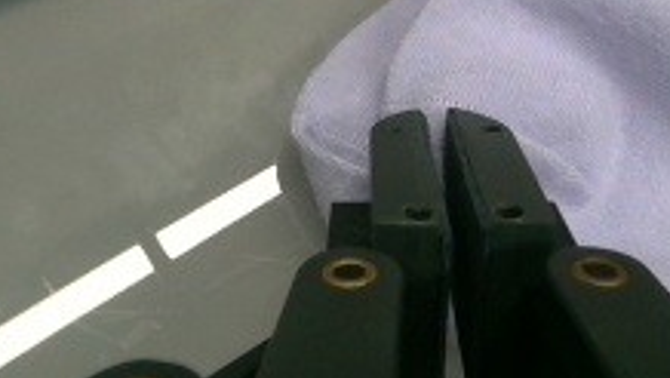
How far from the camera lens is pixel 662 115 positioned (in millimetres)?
115

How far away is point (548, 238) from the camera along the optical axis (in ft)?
0.245

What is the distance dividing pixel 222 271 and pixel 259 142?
2.5cm

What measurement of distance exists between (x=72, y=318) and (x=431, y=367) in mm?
63

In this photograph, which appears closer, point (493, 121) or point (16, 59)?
point (493, 121)

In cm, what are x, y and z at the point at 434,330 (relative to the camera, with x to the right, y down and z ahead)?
(1.2, 1.6, 7.7)

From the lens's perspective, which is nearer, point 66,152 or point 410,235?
point 410,235

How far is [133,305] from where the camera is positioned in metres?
0.113

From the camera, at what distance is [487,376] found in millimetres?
78

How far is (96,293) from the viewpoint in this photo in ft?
0.369

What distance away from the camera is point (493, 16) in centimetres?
11.6

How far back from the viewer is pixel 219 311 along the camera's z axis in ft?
0.376

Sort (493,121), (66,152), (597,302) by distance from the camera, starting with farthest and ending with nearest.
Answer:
(66,152)
(493,121)
(597,302)

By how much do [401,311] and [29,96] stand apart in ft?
0.293

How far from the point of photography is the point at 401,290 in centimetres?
6.8

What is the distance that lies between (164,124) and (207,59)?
0.053 feet

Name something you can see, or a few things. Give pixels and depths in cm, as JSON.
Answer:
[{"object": "lilac sock", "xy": [668, 38], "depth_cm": 10.9}]

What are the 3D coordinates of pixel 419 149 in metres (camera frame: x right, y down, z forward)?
(0.012, -0.006, 0.092)
